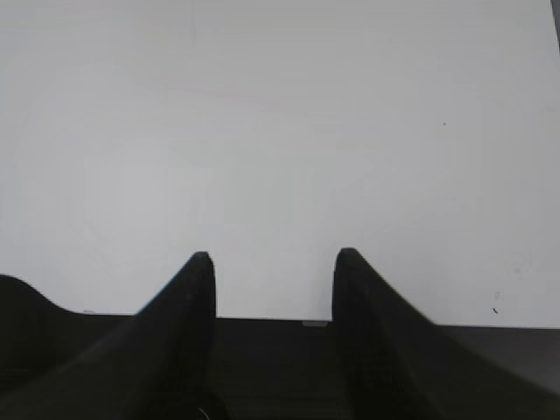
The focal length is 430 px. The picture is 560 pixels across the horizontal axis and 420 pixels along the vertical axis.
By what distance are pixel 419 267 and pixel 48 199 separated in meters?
0.27

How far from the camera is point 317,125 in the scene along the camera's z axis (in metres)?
0.34

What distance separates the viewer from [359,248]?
31.6cm

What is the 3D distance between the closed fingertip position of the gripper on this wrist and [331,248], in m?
0.20

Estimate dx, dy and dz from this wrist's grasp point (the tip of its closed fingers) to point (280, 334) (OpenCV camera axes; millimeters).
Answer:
(0, 73, 179)

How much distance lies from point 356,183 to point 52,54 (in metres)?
0.26

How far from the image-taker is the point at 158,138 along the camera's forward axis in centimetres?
32.8

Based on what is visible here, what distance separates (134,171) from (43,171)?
0.06 m

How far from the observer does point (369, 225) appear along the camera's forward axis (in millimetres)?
321

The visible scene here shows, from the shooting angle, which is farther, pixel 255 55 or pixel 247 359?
pixel 255 55

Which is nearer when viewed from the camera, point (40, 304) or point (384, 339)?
point (384, 339)

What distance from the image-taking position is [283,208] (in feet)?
1.05

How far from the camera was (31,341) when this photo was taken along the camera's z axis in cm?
28.2

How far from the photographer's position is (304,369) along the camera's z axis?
11.78 inches

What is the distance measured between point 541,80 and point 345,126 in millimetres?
177

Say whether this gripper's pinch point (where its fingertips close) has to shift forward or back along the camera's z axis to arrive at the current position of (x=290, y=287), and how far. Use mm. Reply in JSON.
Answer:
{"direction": "forward", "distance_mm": 183}

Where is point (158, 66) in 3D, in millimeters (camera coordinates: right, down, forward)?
(-98, -102, 345)

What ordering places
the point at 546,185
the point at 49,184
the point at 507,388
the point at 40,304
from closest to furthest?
the point at 507,388 → the point at 40,304 → the point at 49,184 → the point at 546,185

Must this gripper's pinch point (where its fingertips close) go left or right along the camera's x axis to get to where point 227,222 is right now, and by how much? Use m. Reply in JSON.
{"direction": "left", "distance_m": 0.039}

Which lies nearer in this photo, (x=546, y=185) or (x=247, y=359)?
(x=247, y=359)

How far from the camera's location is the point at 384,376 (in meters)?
0.08

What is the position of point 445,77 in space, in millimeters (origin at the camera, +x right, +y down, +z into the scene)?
(137, -98, 362)

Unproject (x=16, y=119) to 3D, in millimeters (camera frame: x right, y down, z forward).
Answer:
(-199, -56, 325)

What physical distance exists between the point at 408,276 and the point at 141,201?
202 mm

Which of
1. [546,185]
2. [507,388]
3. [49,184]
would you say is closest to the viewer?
[507,388]

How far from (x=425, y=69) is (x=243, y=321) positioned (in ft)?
0.82

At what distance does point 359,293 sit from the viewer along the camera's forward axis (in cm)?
9.4
